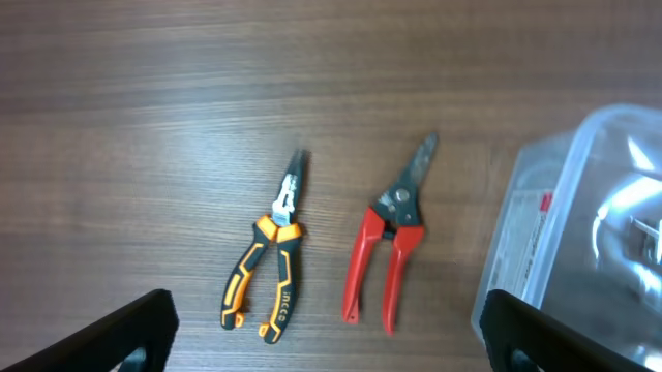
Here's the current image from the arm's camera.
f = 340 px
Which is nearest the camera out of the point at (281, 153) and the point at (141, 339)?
The point at (141, 339)
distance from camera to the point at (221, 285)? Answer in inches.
11.9 inches
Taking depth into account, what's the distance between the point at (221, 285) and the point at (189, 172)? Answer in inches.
4.2 inches
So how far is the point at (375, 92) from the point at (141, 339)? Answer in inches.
10.1 inches
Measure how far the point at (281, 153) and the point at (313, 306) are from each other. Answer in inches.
5.4 inches
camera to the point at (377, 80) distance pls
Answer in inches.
11.5 inches
